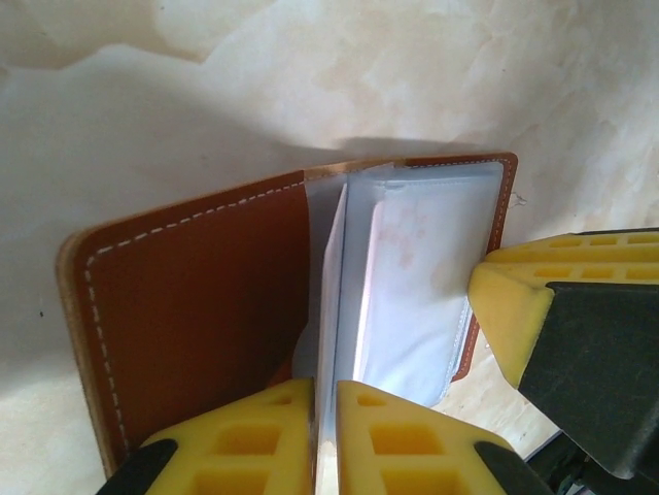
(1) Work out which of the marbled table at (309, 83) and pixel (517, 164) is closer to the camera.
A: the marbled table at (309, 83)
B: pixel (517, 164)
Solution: A: the marbled table at (309, 83)
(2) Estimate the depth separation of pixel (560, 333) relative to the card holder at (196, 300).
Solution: 2.1 cm.
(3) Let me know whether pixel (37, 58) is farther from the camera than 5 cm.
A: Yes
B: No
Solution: A: Yes
